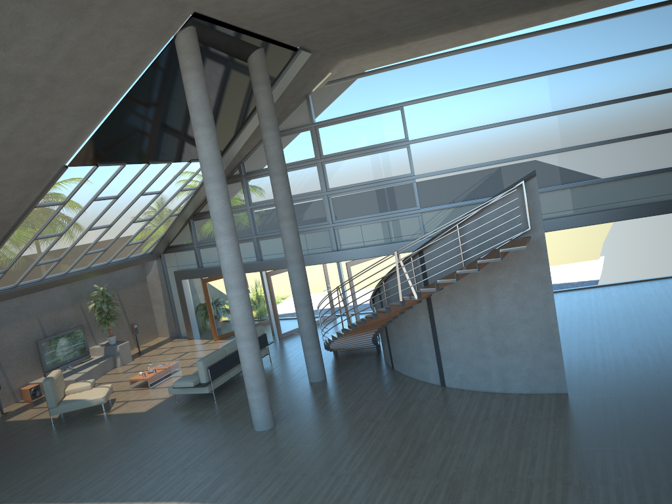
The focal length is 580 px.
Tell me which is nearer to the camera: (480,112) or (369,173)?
(480,112)

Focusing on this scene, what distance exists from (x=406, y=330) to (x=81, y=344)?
10.3 metres

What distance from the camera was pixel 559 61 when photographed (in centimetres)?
1378

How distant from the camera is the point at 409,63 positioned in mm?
14515

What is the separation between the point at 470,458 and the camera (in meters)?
7.90

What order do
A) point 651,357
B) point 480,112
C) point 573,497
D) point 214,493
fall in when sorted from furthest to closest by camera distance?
1. point 480,112
2. point 651,357
3. point 214,493
4. point 573,497

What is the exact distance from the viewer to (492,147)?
1435 centimetres

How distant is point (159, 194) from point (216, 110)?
3195 mm

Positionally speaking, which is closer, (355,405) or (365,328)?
(355,405)

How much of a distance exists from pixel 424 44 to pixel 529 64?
267 cm

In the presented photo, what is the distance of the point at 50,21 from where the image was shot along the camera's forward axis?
298 inches

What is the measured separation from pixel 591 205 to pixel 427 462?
8765mm

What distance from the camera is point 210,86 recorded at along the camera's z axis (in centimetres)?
1167

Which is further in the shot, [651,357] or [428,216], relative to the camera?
[428,216]

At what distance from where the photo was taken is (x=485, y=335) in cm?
988

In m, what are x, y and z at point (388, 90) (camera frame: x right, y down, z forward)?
(1.35, -4.11, 14.84)

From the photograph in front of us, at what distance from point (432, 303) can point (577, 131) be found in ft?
21.3

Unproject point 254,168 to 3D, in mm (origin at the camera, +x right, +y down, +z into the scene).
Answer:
(-2320, -2376, 16656)

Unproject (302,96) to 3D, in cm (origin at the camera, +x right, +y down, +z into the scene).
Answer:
(-88, -413, 1542)

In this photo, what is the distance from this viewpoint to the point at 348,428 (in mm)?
9603

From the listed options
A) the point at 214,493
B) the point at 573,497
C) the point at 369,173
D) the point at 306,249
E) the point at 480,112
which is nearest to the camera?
the point at 573,497

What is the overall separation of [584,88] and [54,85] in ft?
37.2

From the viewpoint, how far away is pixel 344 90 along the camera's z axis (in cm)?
1522
